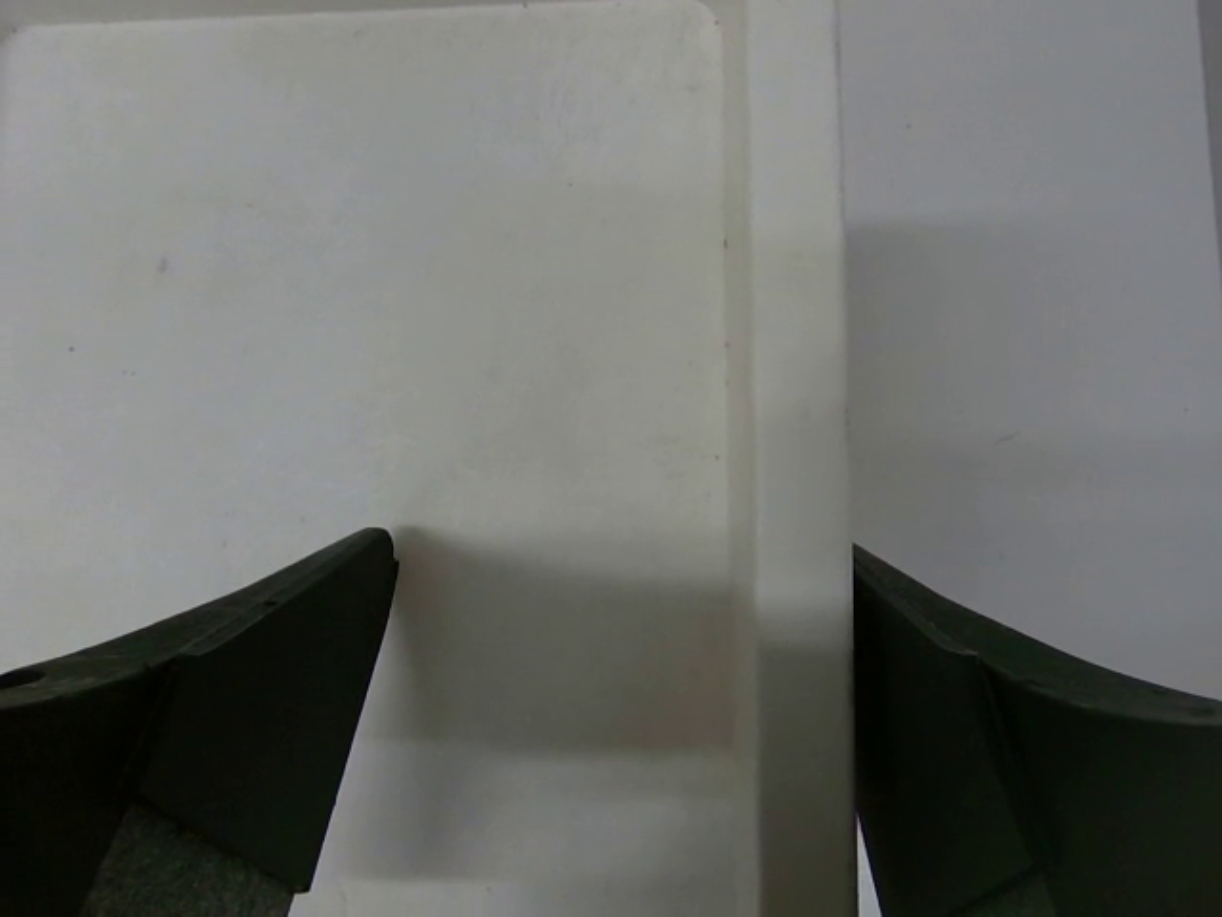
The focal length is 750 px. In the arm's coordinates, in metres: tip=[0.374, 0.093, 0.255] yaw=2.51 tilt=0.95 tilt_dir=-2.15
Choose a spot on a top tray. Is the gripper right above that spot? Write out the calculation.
Top tray: pixel (783, 289)
Going straight down, the gripper lands at: (598, 549)
Gap right in the picture ~ 0.033 m
Gap up in the picture ~ 0.043 m
Picture right, in the arm's axes = (cos(yaw), sin(yaw)) = (cos(2.51), sin(2.51)) = (-0.807, 0.590)
Picture up, in the arm's axes = (-sin(yaw), cos(yaw)) = (-0.590, -0.807)
Move = gap right * picture right + gap up * picture up = 0.033 * (-0.807, 0.590) + 0.043 * (-0.590, -0.807) = (-0.052, -0.015) m
Target = tip + move = (0.374, 0.093) + (-0.052, -0.015) = (0.322, 0.078) m
Length of the move = sqrt((-0.052)**2 + (-0.015)**2) = 0.054 m
Lined up (within 0.02 m)? 0.054 >= 0.02, so no
